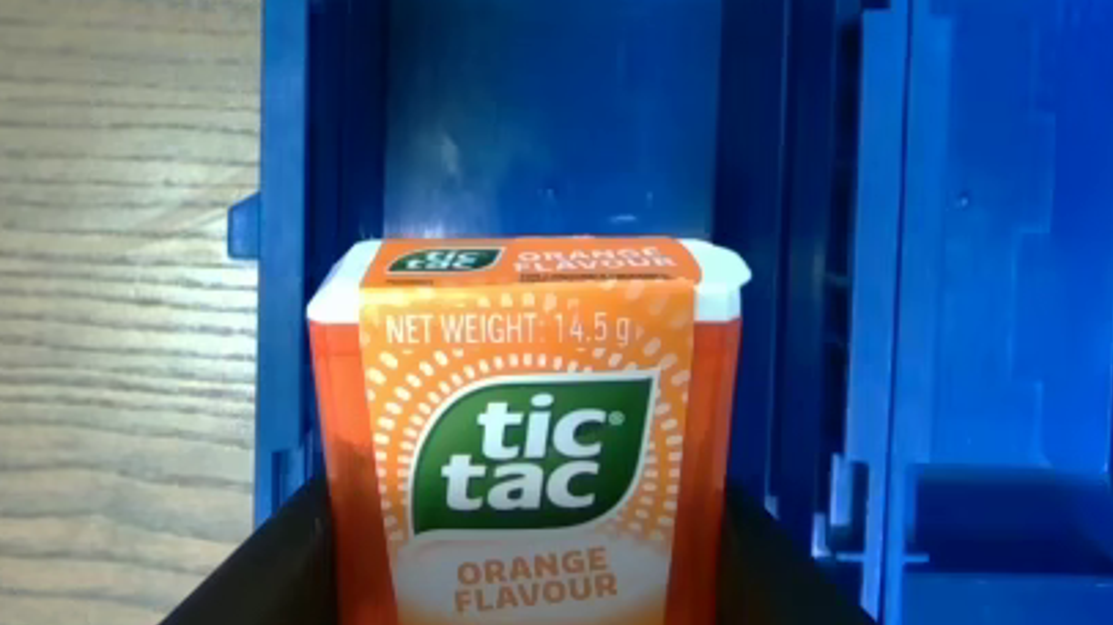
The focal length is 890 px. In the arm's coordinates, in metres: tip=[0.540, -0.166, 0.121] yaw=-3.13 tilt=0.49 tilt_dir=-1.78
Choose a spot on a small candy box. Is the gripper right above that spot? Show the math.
Small candy box: at (535, 461)
Spot straight below the gripper: (512, 531)
Offset right in the image ≈ 0.001 m
Offset up in the image ≈ 0.012 m
Image right, in the arm's axes = (cos(yaw), sin(yaw)) = (cos(-3.13), sin(-3.13)) = (-1.000, -0.012)
Image up, in the arm's axes = (-sin(yaw), cos(yaw)) = (0.012, -1.000)
Move = offset right × image right + offset up × image up = 0.001 × (-1.000, -0.012) + 0.012 × (0.012, -1.000) = (-0.001, -0.012) m
Goal = tip + move = (0.540, -0.166) + (-0.001, -0.012) = (0.539, -0.178) m
Distance to move = √((-0.001)² + (-0.012)²) = 0.012 m
Lined up (within 0.02 m)? 0.012 < 0.02, so yes
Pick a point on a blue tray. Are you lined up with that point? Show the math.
Blue tray: at (289, 119)
Spot straight below the gripper: (512, 531)
Offset right in the image ≈ -0.032 m
Offset up in the image ≈ 0.047 m
Image right, in the arm's axes = (cos(yaw), sin(yaw)) = (cos(-3.13), sin(-3.13)) = (-1.000, -0.012)
Image up, in the arm's axes = (-sin(yaw), cos(yaw)) = (0.012, -1.000)
Move = offset right × image right + offset up × image up = -0.032 × (-1.000, -0.012) + 0.047 × (0.012, -1.000) = (0.033, -0.047) m
Goal = tip + move = (0.540, -0.166) + (0.033, -0.047) = (0.573, -0.213) m
Distance to move = √(0.033² + (-0.047)²) = 0.057 m
Lined up (within 0.02 m)? 0.057 ≥ 0.02, so no
